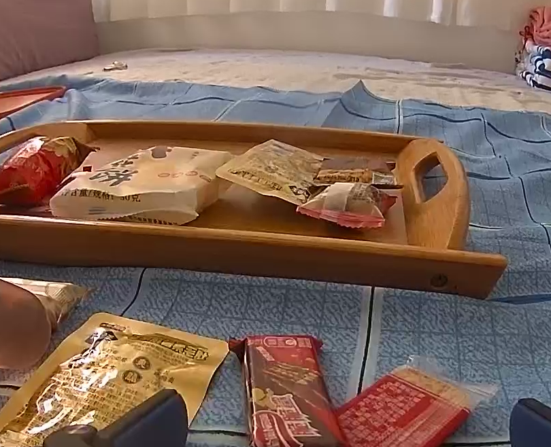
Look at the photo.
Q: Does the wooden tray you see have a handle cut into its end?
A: Yes, it does.
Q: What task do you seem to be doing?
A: Sorting snack packets, probably onto a tray.
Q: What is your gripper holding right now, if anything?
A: Nothing appears to be held between the gripper's jaws.
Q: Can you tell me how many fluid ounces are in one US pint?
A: 16 fluid ounces
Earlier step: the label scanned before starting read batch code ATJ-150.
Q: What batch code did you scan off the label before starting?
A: ATJ-150
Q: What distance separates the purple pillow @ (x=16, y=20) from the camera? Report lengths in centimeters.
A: approximately 140.2 cm
